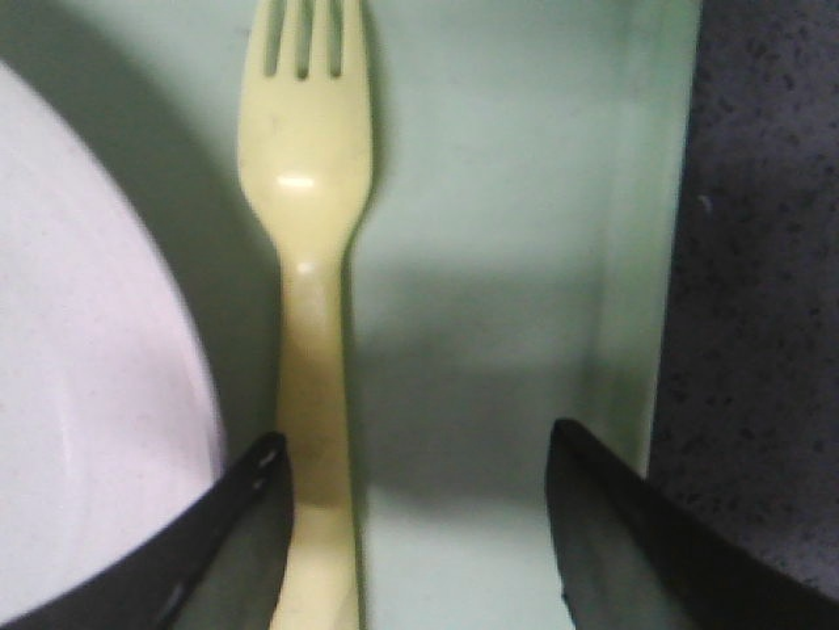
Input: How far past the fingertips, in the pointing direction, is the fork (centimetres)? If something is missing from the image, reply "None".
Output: 2.2 centimetres
